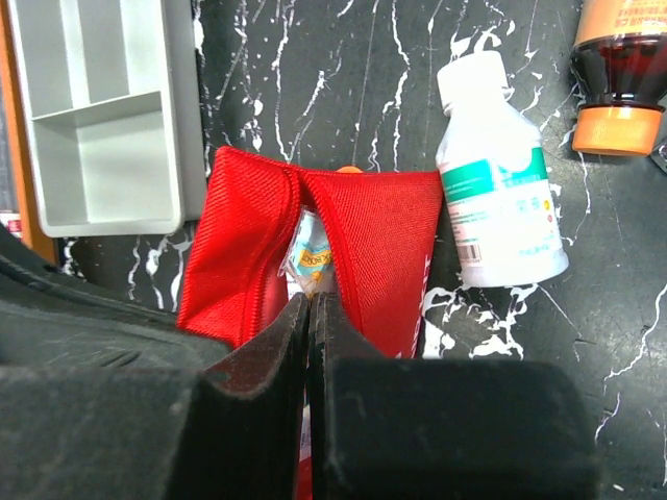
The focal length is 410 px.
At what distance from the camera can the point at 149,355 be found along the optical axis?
14.6 centimetres

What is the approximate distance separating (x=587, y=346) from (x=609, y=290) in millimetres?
30

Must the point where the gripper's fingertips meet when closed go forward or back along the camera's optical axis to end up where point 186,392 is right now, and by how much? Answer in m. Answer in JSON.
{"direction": "back", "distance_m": 0.116}

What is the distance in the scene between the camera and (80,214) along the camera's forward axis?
0.333 metres

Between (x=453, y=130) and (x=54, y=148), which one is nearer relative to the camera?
(x=453, y=130)

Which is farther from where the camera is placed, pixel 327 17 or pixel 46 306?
pixel 327 17

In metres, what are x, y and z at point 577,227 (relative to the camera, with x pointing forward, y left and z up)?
(0.196, -0.117, 0.013)

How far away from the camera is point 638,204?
0.185m

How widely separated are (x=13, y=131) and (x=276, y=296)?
1.012ft

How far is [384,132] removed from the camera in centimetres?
22.8

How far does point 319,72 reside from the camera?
0.786 ft

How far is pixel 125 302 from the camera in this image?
0.508 feet

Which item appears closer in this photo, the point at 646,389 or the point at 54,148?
the point at 646,389

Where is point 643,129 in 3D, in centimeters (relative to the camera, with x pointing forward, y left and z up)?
(15.5, -11.9, 4.8)

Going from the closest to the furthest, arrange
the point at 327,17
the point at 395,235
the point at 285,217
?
the point at 285,217, the point at 395,235, the point at 327,17

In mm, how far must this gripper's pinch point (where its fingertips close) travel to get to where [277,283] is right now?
14

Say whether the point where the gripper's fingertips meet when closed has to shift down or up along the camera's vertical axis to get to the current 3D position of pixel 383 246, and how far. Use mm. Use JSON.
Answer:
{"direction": "up", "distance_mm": 20}

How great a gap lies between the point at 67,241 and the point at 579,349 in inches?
15.45

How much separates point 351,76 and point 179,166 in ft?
0.384

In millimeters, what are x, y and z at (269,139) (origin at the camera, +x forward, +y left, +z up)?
(259, 41, 73)

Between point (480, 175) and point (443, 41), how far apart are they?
0.086 m

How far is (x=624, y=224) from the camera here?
0.188 meters

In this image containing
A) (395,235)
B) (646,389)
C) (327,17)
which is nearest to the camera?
(395,235)

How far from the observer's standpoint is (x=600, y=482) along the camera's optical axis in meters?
0.029

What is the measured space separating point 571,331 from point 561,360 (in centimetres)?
1.6

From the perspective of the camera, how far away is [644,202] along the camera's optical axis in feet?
0.602

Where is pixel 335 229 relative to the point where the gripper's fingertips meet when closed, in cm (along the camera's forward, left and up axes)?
(-1.2, -0.8, 2.5)
